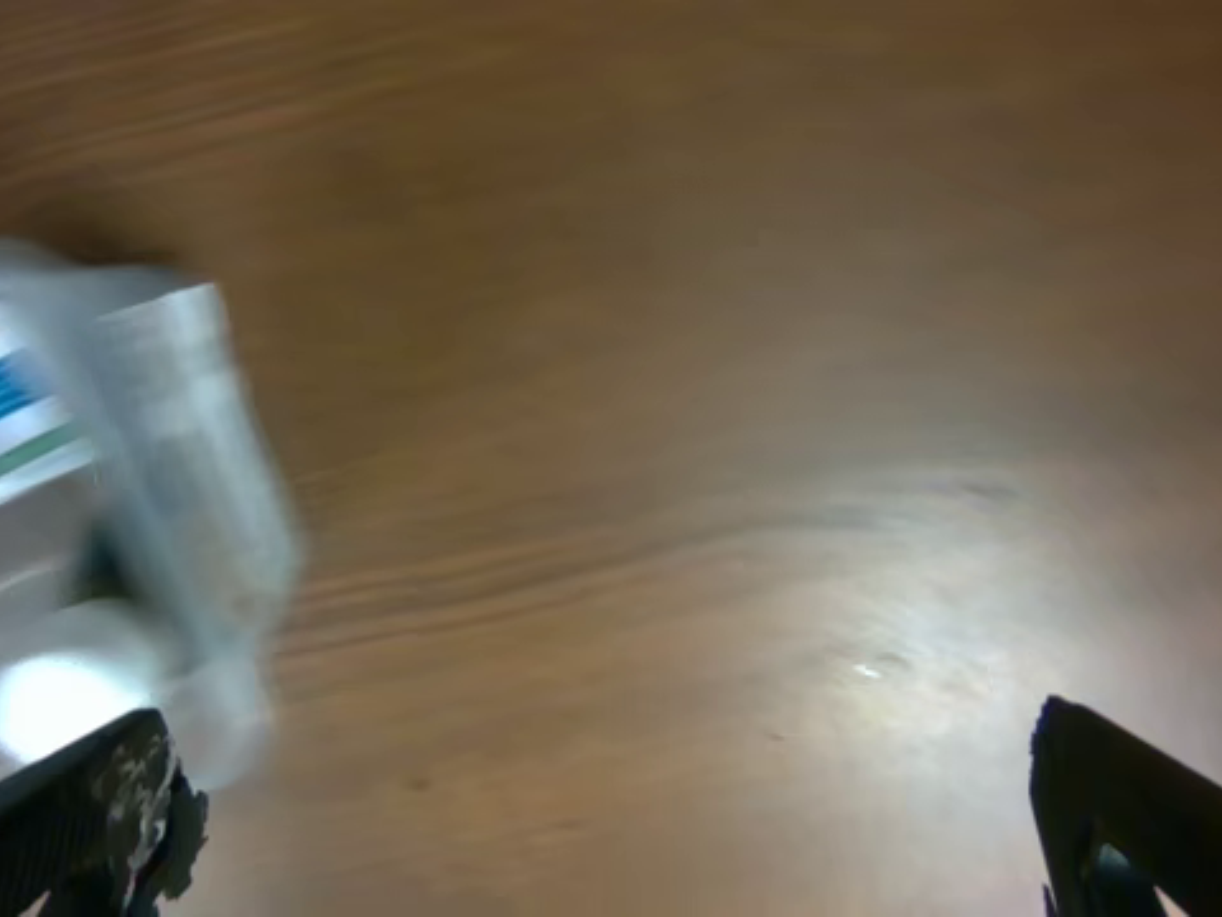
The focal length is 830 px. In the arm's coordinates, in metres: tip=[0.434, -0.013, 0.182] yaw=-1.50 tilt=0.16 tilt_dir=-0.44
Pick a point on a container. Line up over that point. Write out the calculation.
Container: at (85, 607)
Spot straight below the gripper: (533, 399)
Offset right in the image: about -0.104 m
Offset up in the image: about -0.026 m
Image right, in the arm's axes = (cos(yaw), sin(yaw)) = (cos(-1.50), sin(-1.50)) = (0.071, -0.997)
Image up, in the arm's axes = (-sin(yaw), cos(yaw)) = (0.997, 0.071)
Move = offset right * image right + offset up * image up = -0.104 * (0.071, -0.997) + (-0.026) * (0.997, 0.071) = (-0.033, 0.102) m
New position = tip + move = (0.434, -0.013) + (-0.033, 0.102) = (0.401, 0.089) m
Length of the move = sqrt((-0.033)^2 + 0.102^2) = 0.107 m
Lined up already (within 0.02 m)? 0.107 >= 0.02, so no
